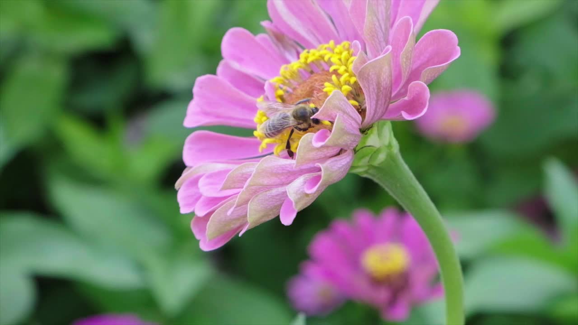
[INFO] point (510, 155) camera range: 39 cm
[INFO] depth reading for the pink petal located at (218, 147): 22 cm
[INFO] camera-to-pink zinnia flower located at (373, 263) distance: 33 cm
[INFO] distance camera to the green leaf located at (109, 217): 35 cm
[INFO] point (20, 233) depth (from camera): 33 cm
